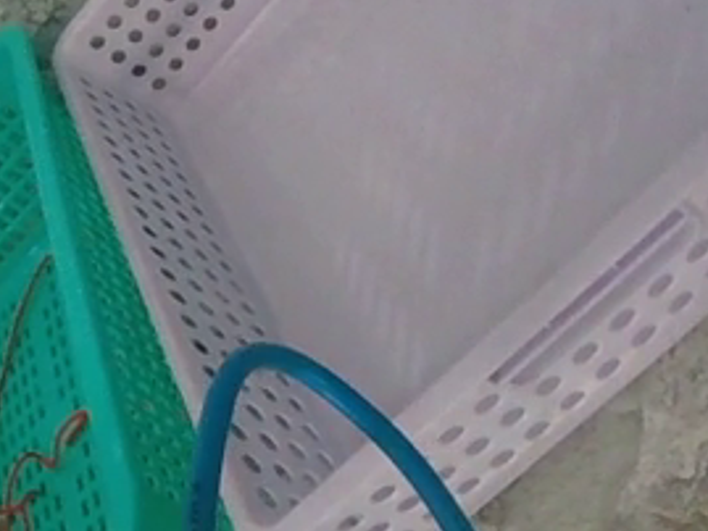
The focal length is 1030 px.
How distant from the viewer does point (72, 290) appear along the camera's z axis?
1.286 ft

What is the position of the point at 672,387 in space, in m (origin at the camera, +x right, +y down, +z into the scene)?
(0.099, 0.038, 0.349)

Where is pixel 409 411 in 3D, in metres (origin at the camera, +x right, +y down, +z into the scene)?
(0.015, 0.042, 0.303)

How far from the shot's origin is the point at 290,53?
535mm

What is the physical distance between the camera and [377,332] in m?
0.427

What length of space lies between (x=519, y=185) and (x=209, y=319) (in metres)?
0.133

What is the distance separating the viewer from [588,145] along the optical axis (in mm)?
399

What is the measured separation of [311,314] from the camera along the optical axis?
454mm

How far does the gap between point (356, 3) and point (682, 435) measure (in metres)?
0.271

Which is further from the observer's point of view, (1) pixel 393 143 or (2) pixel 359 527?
(1) pixel 393 143

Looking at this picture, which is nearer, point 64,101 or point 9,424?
point 64,101

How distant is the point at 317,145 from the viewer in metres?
0.493

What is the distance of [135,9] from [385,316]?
0.753 feet

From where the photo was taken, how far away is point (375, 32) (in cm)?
49.9

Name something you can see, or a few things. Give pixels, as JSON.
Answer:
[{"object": "blue cable", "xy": [369, 416]}]

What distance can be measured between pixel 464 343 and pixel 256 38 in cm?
23.9

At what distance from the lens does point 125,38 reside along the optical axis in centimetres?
54.2
